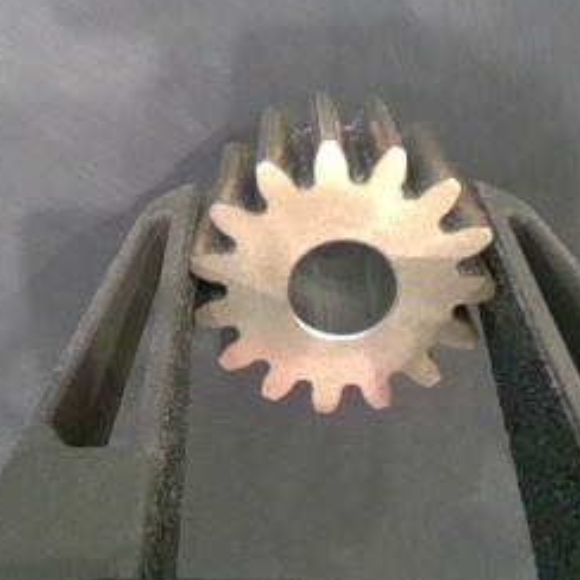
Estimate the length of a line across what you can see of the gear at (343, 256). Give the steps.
Actual size ≈ 4.0 cm
Endpoints: (207, 208), (476, 304)
Size in pixels = √((476 − 207)² + (304 − 208)²) = 286 px
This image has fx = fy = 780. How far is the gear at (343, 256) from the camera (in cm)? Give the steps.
Distance = focal length × actual size ÷ size in pixels = 780 × 4.0 ÷ 286 = 10.9 cm
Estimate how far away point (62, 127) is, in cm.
14.4
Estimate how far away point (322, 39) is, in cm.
13.6
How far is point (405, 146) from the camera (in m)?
0.123
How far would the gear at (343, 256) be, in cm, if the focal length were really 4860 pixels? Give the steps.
Distance = focal length × actual size ÷ size in pixels = 4860 × 4.0 ÷ 286 = 68.0 cm
